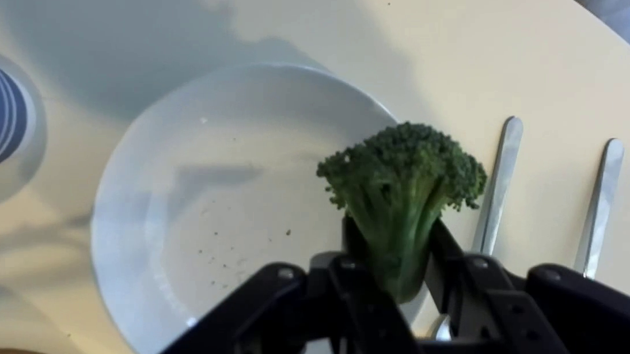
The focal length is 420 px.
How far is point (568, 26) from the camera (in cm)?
28.6
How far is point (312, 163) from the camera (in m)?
0.263
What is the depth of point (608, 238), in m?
0.299
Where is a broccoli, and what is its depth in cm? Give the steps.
Location: (408, 174)
Opposite edges: (360, 233), (481, 165)
Size in pixels = sqrt((481 - 360)^2 + (233 - 165)^2) = 139 px
Actual size: about 5.0 cm
Depth = focal length * actual size / size in pixels = 420 * 5.0 / 139 = 15.1 cm
